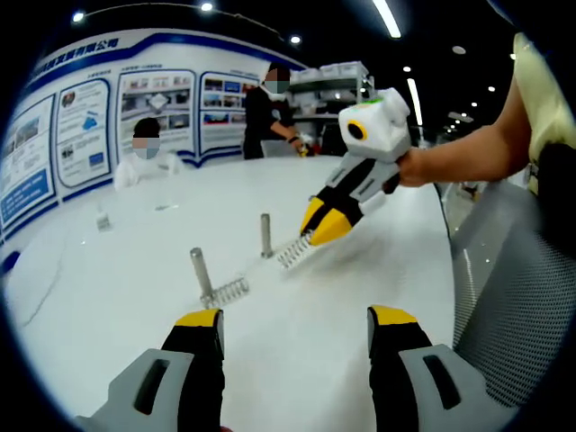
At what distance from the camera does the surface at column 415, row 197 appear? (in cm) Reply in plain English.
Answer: It's roughly 54cm from the lens.
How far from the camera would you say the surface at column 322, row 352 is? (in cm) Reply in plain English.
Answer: Maybe 13cm.
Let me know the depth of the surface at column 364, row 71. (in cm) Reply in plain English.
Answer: The depth is 173cm.
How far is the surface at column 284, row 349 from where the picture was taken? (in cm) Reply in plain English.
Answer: Looks like 13cm.
